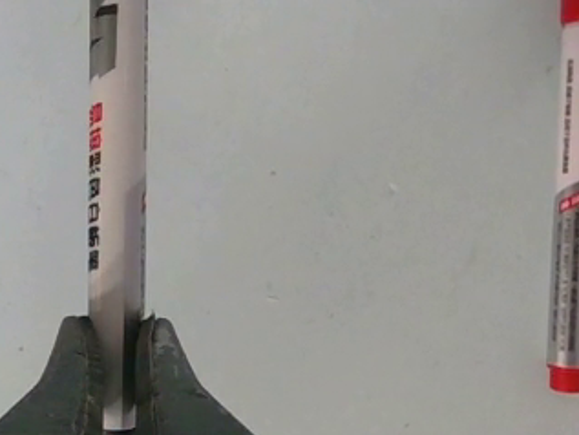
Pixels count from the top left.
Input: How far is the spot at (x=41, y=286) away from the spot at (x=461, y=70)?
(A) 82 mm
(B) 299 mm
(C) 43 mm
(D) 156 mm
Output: D
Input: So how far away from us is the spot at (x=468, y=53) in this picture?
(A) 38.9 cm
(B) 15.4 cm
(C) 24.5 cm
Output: C
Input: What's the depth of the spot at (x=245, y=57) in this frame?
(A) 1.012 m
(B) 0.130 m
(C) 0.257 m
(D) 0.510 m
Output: C
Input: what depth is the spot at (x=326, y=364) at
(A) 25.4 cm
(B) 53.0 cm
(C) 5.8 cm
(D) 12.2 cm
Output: A
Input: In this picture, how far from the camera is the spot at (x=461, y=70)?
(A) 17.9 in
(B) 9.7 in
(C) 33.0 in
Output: B
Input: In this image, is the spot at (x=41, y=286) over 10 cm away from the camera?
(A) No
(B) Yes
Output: B
